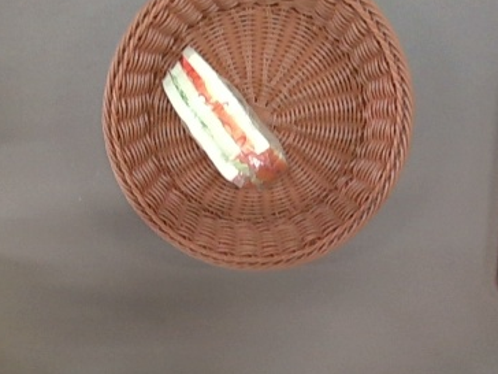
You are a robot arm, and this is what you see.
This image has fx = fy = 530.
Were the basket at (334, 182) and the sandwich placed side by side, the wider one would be the basket.
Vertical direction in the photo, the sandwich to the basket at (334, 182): down.
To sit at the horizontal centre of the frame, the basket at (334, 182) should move left.
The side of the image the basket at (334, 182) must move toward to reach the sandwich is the left.
